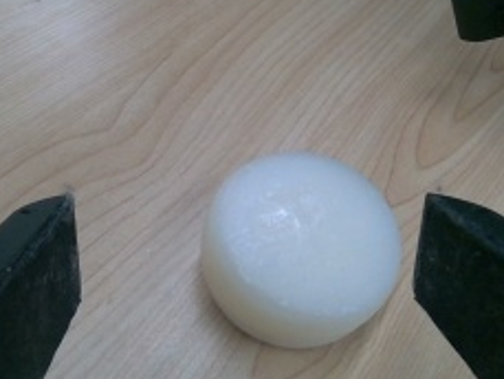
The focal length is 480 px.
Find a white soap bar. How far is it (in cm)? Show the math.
Pixel: (302, 247)
Opposite edges: (201, 250), (399, 250)
Size in pixels = 399 - 201 = 198 px
Real size ≈ 6.3 cm
Distance from the camera = focal length × real size / size in pixels = 480 × 6.3 / 198 = 15.3 cm
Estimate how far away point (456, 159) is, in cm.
21.8
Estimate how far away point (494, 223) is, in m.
0.083
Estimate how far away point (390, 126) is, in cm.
22.6
